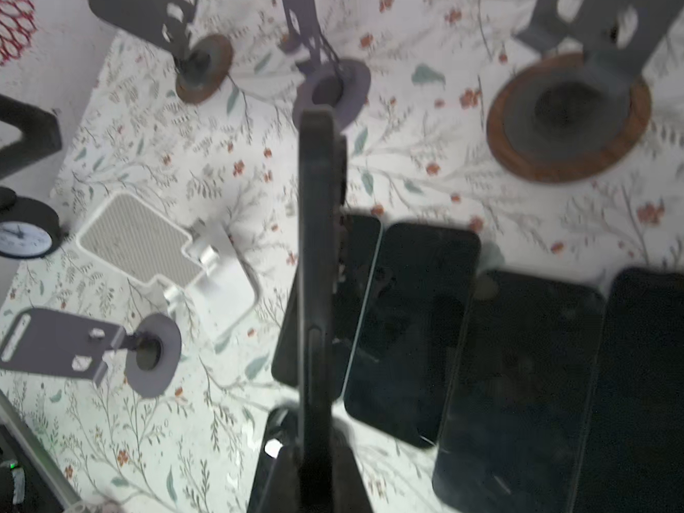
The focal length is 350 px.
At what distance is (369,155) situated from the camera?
315 mm

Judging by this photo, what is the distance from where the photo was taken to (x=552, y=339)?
218 mm

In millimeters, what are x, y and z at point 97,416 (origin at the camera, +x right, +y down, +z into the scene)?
(-282, 172, 371)

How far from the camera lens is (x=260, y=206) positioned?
35.1 centimetres

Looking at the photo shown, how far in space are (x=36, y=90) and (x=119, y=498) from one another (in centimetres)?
61.9

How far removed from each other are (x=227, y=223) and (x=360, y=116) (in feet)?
0.554

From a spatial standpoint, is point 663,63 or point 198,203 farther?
point 198,203

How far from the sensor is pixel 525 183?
10.11 inches

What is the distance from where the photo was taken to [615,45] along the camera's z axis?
0.611 ft

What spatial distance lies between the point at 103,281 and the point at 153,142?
0.186 m

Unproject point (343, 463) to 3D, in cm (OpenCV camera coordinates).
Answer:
(0.0, 4.6, 8.1)

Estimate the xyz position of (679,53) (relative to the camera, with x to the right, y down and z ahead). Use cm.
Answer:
(21.3, -12.0, 24.1)

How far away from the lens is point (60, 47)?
574 mm

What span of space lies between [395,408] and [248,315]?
0.515 feet

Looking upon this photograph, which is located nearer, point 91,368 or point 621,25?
point 621,25

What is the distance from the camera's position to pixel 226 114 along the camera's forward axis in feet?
1.334

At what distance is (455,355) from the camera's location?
23.7 centimetres

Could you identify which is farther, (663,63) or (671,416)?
(663,63)

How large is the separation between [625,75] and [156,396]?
1.416ft

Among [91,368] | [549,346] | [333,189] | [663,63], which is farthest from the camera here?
[91,368]

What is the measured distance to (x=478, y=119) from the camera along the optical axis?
0.928 feet

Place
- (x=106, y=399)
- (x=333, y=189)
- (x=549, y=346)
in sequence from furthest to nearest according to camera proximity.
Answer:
(x=106, y=399) > (x=549, y=346) > (x=333, y=189)

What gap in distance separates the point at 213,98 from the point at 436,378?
39.1 cm
